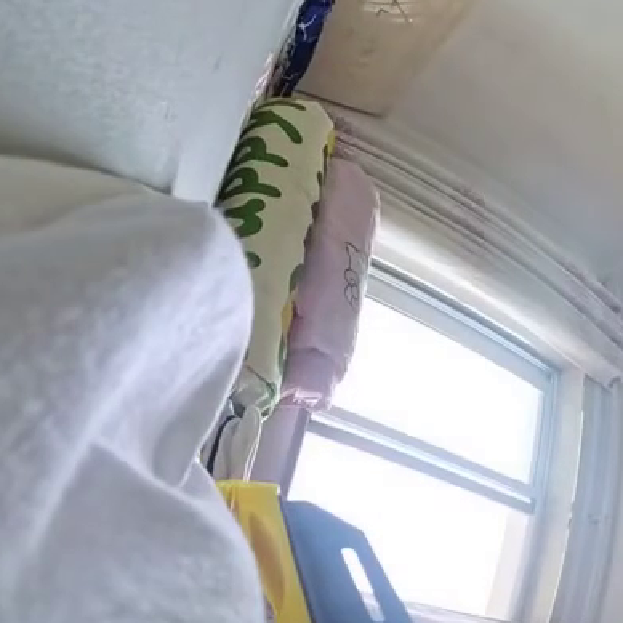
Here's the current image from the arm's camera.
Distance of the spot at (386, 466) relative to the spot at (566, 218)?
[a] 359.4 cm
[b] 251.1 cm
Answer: [b]
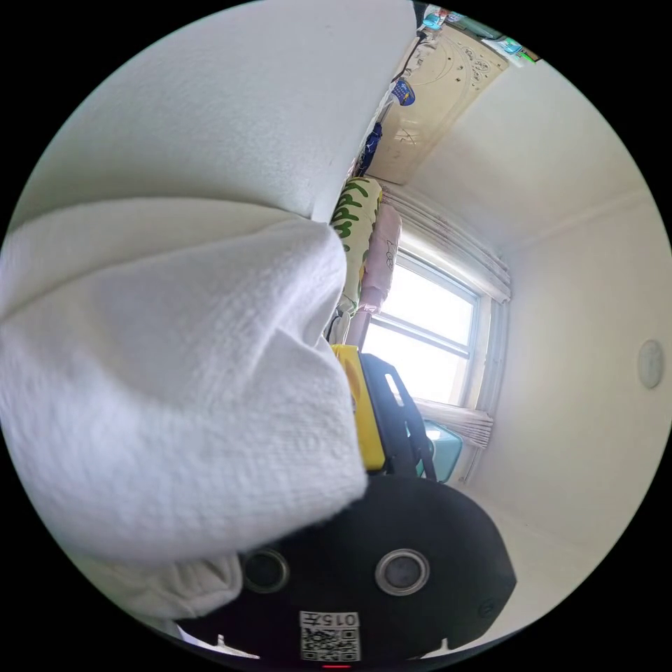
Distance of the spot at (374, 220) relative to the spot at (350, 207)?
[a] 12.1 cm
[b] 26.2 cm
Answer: [b]
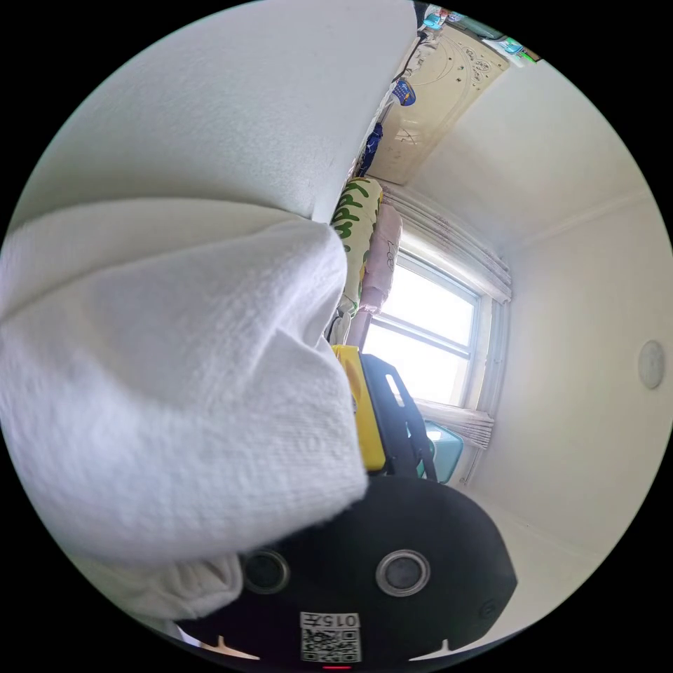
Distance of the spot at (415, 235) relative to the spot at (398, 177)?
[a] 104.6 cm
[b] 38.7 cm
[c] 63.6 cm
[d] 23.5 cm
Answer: [a]
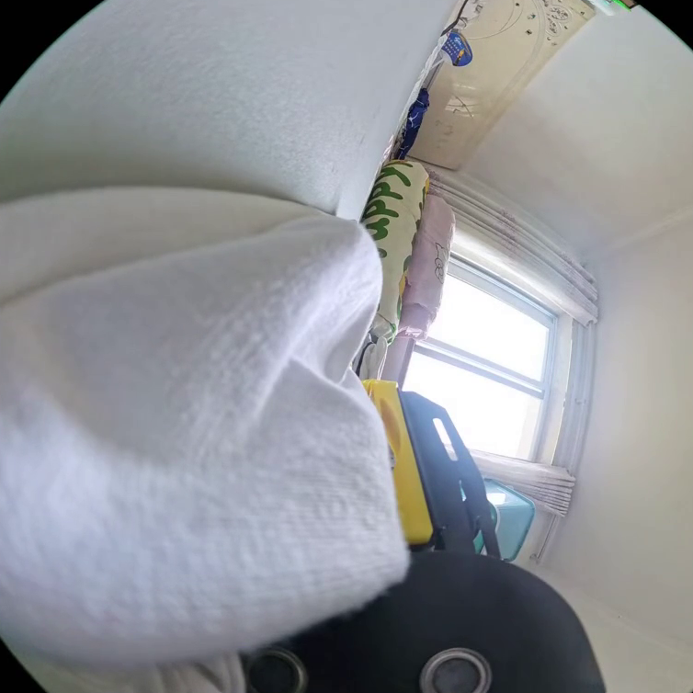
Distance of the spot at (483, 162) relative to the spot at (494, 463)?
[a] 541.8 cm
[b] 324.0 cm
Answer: [b]
